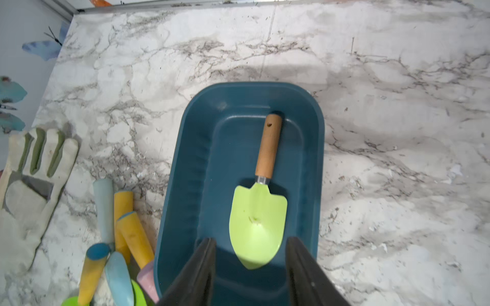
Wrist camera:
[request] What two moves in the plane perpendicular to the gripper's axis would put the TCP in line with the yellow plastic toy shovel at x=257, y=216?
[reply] 1.3 centimetres to the right; 7.6 centimetres down
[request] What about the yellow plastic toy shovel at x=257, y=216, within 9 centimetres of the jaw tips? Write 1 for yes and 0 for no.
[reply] 0
